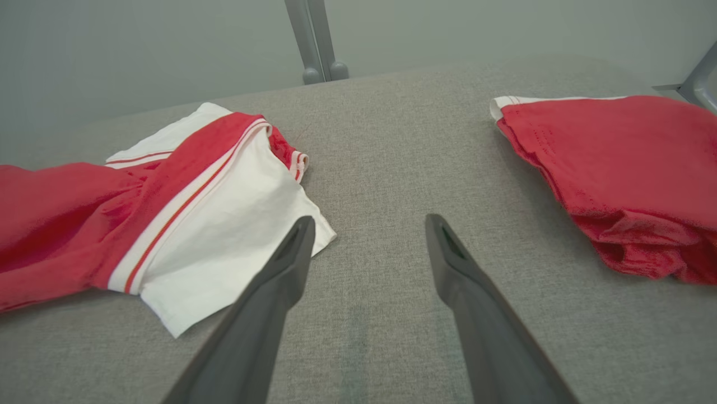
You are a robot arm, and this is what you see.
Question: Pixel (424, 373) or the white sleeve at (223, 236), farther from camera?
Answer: the white sleeve at (223, 236)

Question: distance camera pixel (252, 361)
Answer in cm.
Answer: around 6.1 cm

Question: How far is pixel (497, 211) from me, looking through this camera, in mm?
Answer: around 196 mm

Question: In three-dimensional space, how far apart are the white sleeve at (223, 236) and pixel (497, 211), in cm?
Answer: around 19.1 cm

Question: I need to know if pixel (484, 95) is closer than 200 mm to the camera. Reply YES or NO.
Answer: NO

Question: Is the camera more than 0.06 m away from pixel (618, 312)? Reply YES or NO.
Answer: YES

